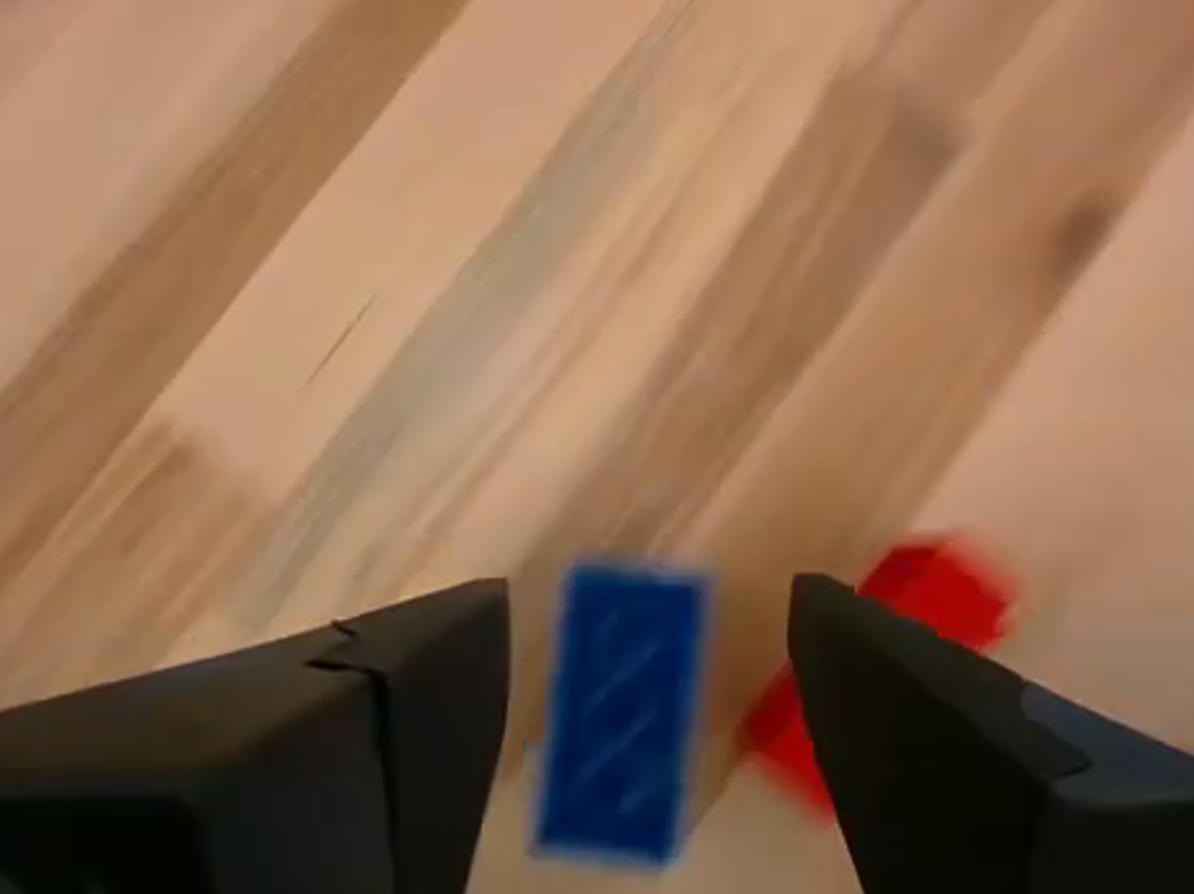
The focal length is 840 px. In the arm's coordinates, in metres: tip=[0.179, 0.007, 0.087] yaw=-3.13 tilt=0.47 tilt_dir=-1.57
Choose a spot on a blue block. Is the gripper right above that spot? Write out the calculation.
Blue block: at (620, 708)
Going straight down, the gripper lands at: (617, 595)
Offset right in the image ~ 0.001 m
Offset up in the image ~ -0.026 m
Image right, in the arm's axes = (cos(yaw), sin(yaw)) = (cos(-3.13), sin(-3.13)) = (-1.000, -0.012)
Image up, in the arm's axes = (-sin(yaw), cos(yaw)) = (0.012, -1.000)
Move = offset right * image right + offset up * image up = 0.001 * (-1.000, -0.012) + (-0.026) * (0.012, -1.000) = (-0.001, 0.026) m
Target = tip + move = (0.179, 0.007) + (-0.001, 0.026) = (0.178, 0.033) m
Distance to move = sqrt((-0.001)**2 + 0.026**2) = 0.026 m
Lined up (within 0.02 m)? 0.026 >= 0.02, so no
